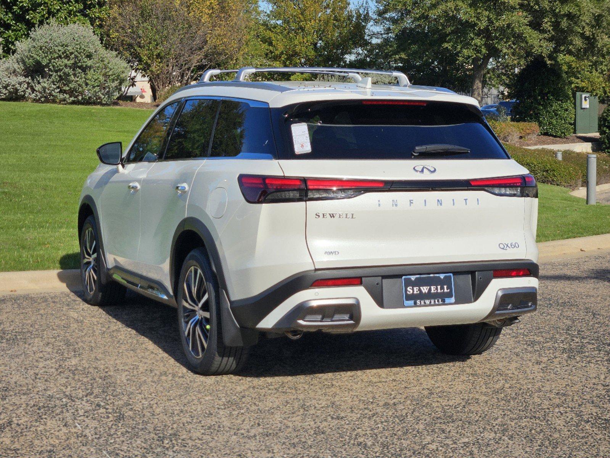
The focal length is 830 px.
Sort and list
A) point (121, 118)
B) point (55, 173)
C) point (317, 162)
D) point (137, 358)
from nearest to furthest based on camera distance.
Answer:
point (317, 162)
point (137, 358)
point (55, 173)
point (121, 118)

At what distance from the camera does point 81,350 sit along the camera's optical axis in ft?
19.5

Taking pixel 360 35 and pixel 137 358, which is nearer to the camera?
pixel 137 358

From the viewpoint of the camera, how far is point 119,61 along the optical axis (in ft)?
104

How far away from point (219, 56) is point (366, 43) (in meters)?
9.93

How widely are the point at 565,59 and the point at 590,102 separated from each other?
4.00m

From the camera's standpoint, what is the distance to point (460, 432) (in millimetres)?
4289

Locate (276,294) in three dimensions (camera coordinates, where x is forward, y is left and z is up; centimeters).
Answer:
(453, 16, -36)

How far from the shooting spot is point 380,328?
4.71 meters

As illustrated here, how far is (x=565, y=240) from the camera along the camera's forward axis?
11.1 metres

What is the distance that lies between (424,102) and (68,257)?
5.44 meters

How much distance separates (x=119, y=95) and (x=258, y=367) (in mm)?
30257

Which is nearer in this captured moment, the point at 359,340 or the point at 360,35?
the point at 359,340

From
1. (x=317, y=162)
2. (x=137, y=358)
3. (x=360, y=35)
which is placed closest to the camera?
(x=317, y=162)

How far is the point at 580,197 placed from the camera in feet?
61.3

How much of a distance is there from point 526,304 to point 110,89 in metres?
28.7

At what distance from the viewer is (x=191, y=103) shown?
5.99 metres

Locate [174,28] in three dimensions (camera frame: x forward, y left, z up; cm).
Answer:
(3653, 577, 887)

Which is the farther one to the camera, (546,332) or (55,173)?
(55,173)

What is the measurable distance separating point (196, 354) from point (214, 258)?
0.79 m

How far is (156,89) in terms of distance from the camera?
38.2 m

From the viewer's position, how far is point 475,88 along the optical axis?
37.7 meters

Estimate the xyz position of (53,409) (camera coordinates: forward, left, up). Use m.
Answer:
(4.61, 1.40, -1.01)
